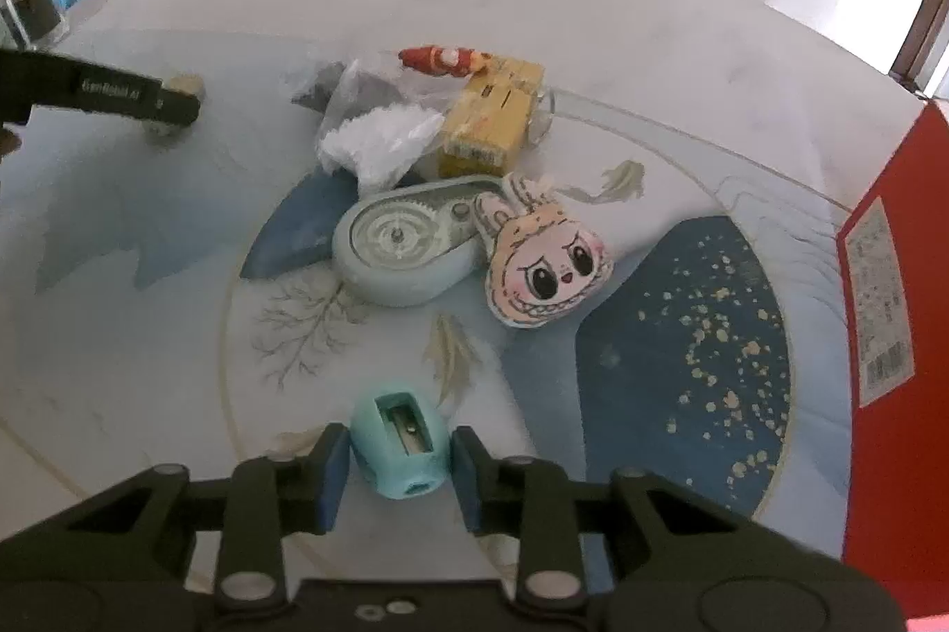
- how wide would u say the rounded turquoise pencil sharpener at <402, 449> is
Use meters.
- Probably around 0.026 meters.
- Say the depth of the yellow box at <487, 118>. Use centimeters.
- Close to 21.0 centimeters.
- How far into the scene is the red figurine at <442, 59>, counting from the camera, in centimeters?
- Estimated at 22.2 centimeters.
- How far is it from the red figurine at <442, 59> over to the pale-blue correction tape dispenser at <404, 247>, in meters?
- Around 0.099 meters.
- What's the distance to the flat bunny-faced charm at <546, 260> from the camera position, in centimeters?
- Roughly 17.7 centimeters from the viewpoint.
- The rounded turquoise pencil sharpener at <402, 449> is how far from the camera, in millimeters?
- The rounded turquoise pencil sharpener at <402, 449> sits about 134 millimeters away.
